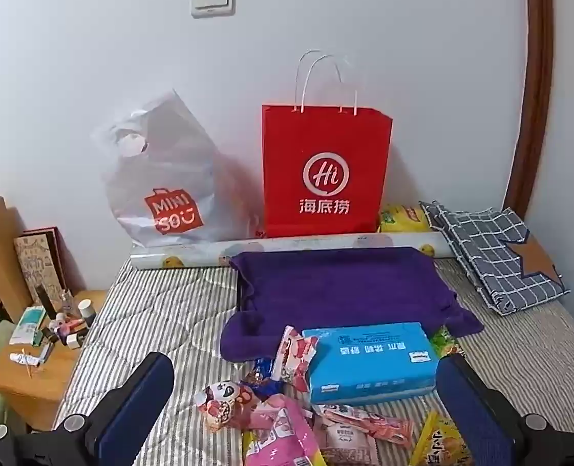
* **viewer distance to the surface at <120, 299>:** 0.485 metres
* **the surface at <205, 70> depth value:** 0.578 metres
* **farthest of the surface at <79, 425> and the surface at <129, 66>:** The surface at <129, 66>
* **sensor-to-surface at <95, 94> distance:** 0.566 metres
